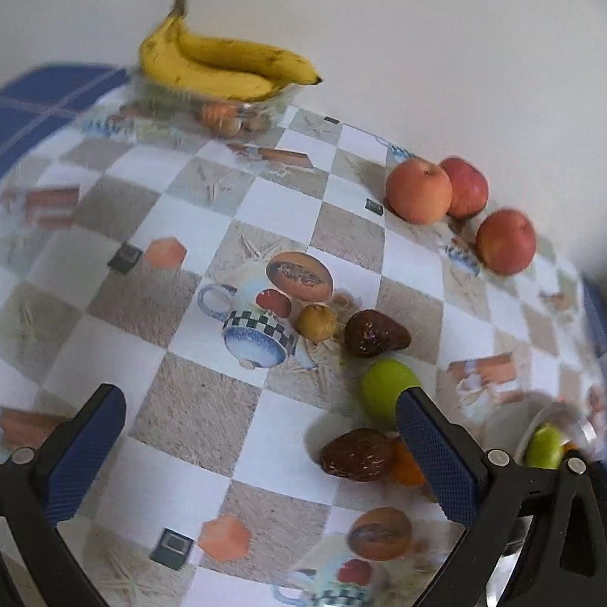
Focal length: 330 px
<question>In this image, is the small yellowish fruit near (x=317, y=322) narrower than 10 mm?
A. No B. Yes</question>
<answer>A</answer>
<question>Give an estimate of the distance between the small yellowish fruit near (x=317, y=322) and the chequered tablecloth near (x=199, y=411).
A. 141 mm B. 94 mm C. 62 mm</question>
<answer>B</answer>
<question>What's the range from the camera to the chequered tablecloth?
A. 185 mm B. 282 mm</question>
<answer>A</answer>
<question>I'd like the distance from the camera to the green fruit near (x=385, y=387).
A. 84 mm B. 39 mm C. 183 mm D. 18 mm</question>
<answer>C</answer>
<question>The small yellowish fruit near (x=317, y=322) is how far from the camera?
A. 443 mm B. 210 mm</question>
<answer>B</answer>
